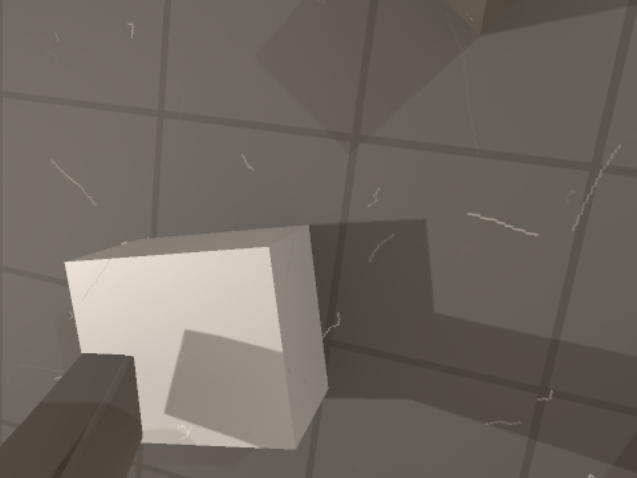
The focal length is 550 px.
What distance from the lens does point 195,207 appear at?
132mm

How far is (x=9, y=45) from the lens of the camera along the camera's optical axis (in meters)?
0.137

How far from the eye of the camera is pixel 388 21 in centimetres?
11.4

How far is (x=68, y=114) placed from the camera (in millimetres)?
136

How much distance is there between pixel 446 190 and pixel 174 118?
6.6 centimetres

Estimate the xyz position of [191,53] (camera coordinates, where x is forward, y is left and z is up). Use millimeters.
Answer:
(125, 29, 43)

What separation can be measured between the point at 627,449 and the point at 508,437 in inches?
0.91

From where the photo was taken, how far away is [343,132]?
0.120 m

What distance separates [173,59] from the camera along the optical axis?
127mm

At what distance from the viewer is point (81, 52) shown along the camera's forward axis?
5.22 inches

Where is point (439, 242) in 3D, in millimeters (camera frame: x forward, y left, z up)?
(119, -26, -1)

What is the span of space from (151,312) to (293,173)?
0.044 m

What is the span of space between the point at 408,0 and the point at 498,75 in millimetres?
24

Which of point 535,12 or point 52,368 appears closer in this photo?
point 535,12

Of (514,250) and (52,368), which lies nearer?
(514,250)

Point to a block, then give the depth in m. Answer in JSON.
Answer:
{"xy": [210, 332], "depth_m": 0.106}

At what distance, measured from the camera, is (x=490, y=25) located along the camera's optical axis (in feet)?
0.358
